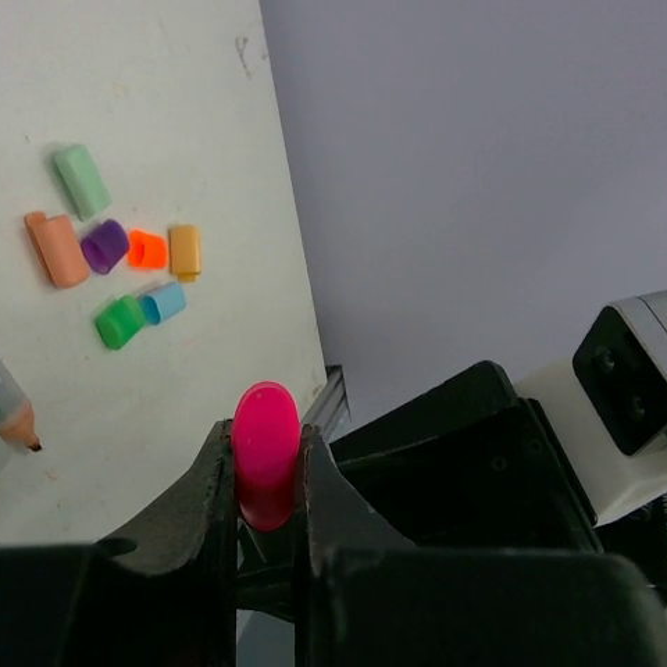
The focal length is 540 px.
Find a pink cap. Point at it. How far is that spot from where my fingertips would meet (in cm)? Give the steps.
Where the fingertips would meet: at (280, 427), depth ≈ 14.8 cm
Pink cap: at (266, 431), depth ≈ 12.1 cm
Forward = object depth - fingertip depth = 12.1 - 14.8 = -2.7 cm
Right of the fingertips ≈ -0.2 cm
Down from the fingertips ≈ -0.4 cm
Straight-line distance = sqrt(forward^2 + right^2 + down^2) = sqrt((-2.7)^2 + (-0.2)^2 + (-0.4)^2) = 2.7 cm
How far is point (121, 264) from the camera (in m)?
0.381
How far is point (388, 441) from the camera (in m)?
0.201
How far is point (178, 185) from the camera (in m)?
0.462
